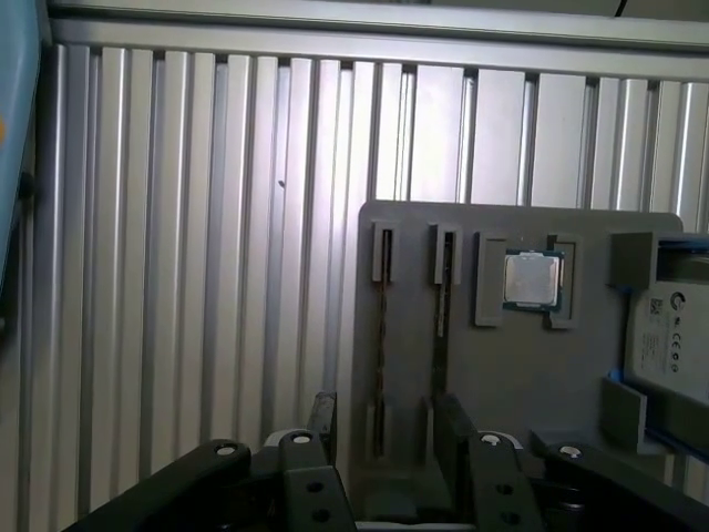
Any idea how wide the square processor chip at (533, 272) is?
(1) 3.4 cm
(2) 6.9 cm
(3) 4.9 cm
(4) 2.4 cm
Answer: 1
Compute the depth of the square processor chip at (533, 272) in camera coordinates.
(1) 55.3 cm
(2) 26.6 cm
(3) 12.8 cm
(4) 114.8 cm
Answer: 2
